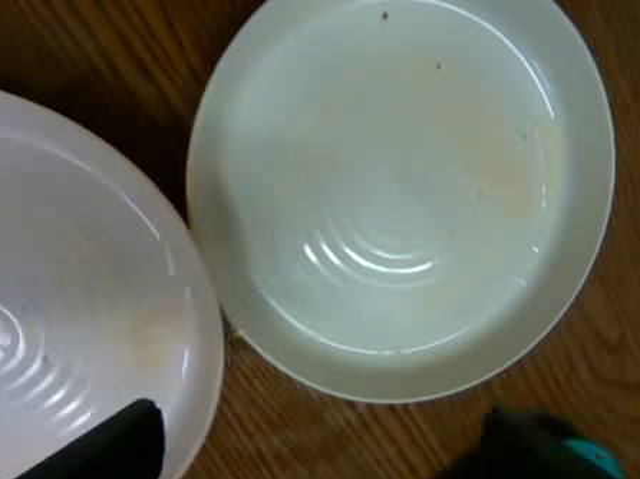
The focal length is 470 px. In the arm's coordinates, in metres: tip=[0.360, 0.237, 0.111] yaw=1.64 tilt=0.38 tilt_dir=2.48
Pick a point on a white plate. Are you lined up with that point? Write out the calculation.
White plate: pixel (5, 316)
Going straight down, the gripper lands at: (252, 292)
Error right in the image ≈ -0.097 m
Error up in the image ≈ -0.005 m
Image right, in the arm's axes = (cos(yaw), sin(yaw)) = (cos(1.64), sin(1.64)) = (-0.069, 0.998)
Image up, in the arm's axes = (-sin(yaw), cos(yaw)) = (-0.998, -0.069)
Move = error right · image right + error up · image up = -0.097 · (-0.069, 0.998) + (-0.005) · (-0.998, -0.069) = (0.012, -0.096) m
New position = tip + move = (0.360, 0.237) + (0.012, -0.096) = (0.372, 0.141) m
Length of the move = √(0.012² + (-0.096)²) = 0.097 m
Lined up (within 0.02 m)? 0.097 ≥ 0.02, so no
